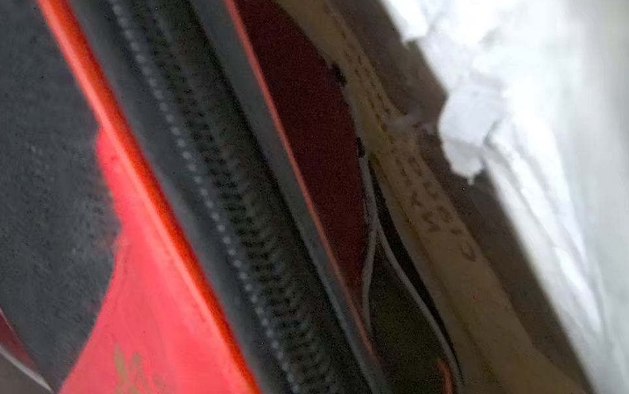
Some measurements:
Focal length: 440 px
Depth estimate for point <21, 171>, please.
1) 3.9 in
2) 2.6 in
1) 3.9 in
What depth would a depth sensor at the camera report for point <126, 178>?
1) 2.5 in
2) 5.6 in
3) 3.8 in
1) 2.5 in
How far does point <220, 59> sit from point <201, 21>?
0.2 in
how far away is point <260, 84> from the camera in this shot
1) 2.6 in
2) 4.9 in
1) 2.6 in
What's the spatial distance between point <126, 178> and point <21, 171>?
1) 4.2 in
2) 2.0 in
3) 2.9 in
2) 2.0 in
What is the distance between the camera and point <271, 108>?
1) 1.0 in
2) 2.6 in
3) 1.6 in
2) 2.6 in
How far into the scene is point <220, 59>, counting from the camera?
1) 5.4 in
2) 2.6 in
2) 2.6 in
